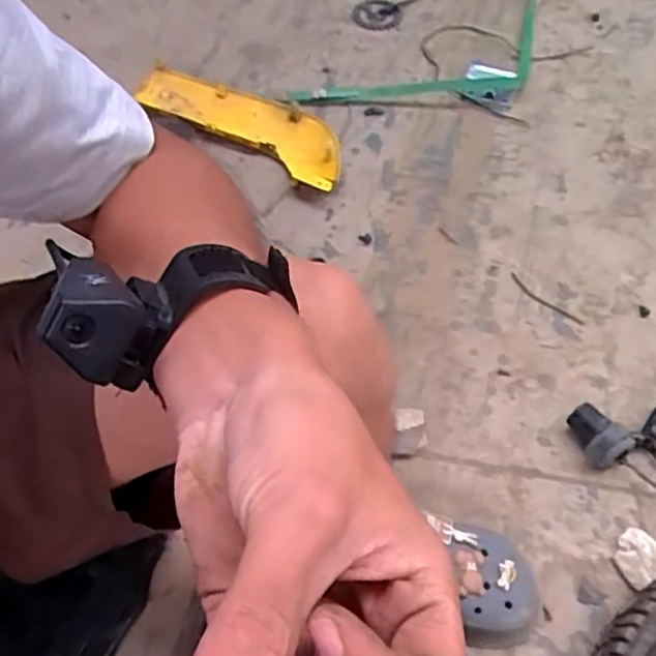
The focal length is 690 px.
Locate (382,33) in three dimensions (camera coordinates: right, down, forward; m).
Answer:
(0.086, -0.464, 1.090)

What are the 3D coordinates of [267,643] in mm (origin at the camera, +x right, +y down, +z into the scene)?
(-14, 75, 164)

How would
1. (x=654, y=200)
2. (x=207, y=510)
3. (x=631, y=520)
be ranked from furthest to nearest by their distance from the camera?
(x=654, y=200) → (x=631, y=520) → (x=207, y=510)

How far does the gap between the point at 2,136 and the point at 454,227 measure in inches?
27.77

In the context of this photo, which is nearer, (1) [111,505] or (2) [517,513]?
(1) [111,505]

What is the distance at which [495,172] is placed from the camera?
3.227ft

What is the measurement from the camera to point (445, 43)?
3.511ft

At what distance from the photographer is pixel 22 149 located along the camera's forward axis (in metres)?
0.32

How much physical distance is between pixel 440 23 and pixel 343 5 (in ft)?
0.53

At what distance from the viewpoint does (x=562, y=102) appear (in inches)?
40.43

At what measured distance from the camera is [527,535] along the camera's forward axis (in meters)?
0.75

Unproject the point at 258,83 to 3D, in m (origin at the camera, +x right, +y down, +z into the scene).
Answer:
(-0.108, -0.377, 1.067)

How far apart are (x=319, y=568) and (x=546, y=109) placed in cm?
97.8

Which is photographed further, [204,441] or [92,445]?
[92,445]

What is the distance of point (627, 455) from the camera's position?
0.77 meters

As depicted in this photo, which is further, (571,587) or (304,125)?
(304,125)

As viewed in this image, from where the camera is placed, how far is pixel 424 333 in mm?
864

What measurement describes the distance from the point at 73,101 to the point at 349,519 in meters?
0.24

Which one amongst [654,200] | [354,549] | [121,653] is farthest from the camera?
[654,200]

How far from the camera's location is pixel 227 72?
107.6 centimetres

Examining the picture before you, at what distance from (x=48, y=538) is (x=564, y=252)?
71.2 centimetres

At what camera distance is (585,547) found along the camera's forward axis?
744 mm

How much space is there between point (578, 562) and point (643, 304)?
0.34m
